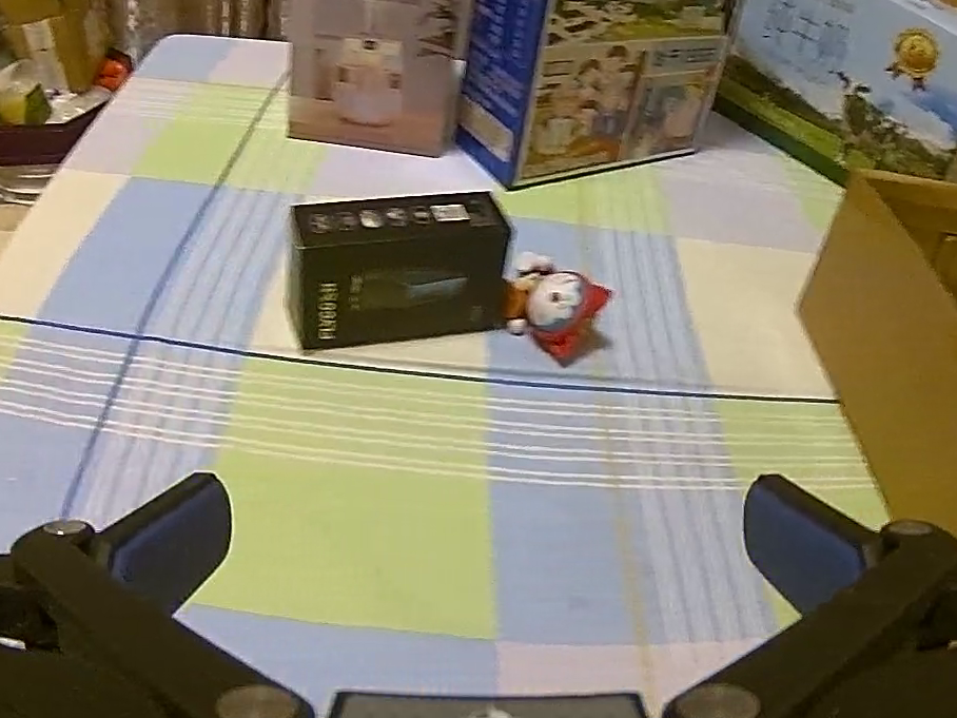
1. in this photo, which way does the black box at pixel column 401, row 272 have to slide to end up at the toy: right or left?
right
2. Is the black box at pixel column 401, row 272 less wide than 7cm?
no
